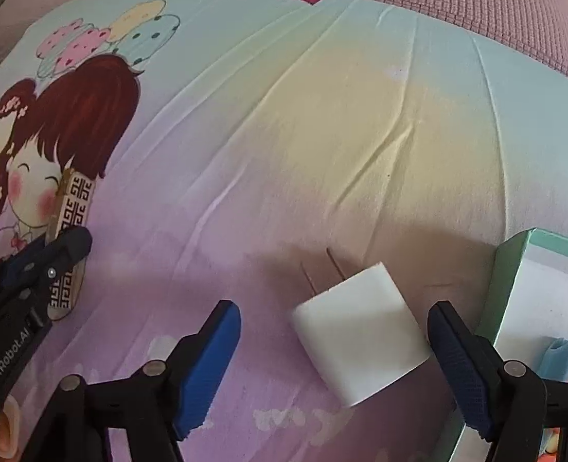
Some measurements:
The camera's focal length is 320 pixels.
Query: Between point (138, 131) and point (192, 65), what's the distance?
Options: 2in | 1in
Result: 2in
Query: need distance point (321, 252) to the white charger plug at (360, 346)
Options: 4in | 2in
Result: 2in
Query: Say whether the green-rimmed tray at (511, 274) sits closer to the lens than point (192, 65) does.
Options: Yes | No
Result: Yes
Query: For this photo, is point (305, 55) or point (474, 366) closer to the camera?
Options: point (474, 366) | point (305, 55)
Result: point (474, 366)
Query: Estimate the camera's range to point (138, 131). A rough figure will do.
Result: 7in.
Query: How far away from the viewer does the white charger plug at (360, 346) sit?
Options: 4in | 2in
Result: 4in
